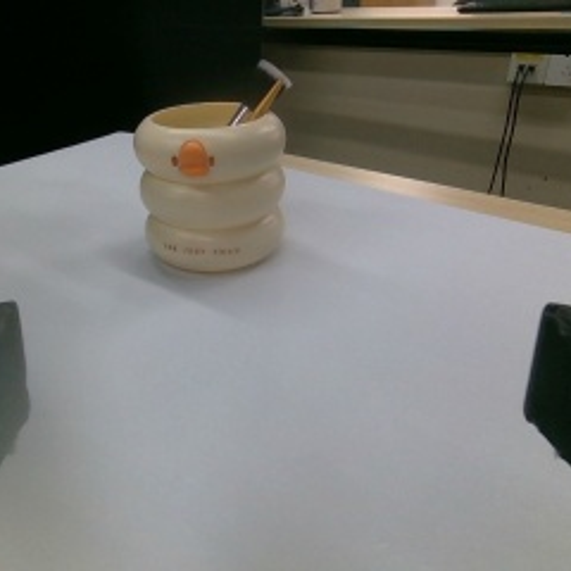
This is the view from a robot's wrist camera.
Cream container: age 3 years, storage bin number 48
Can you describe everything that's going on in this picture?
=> A cream container shaped like three stacked rings, with an orange bill-like decoration, stands on a pale surface with a couple of slim items poking out of its top. Dark gripper fingers show at the left and right edges. Behind it are a dark panel, a beige wall with cables plugged into an outlet, and a light wooden shelf.
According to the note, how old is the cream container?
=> 3 years
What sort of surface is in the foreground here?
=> A smooth, pale bluish-white tabletop
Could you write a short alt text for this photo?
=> A cream ringed cup with an orange duck-bill decoration stands on a pale tabletop between two dark gripper fingers.
For this image, determine the depth of the holder at pixel column 208, row 186. (in cm) Format: JSON
=> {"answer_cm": 32.5}
